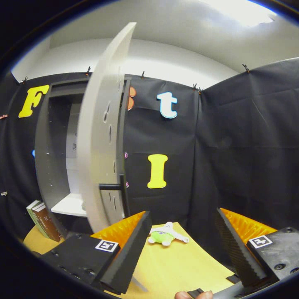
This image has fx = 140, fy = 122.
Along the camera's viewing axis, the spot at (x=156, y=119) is 1.193 m out.
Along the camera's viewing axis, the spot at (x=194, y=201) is 1.191 m out.
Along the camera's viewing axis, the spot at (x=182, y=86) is 1.275 m out.
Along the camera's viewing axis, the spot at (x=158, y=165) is 1.190 m out.
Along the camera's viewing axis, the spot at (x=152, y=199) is 1.166 m out.
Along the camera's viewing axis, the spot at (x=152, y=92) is 1.188 m out.
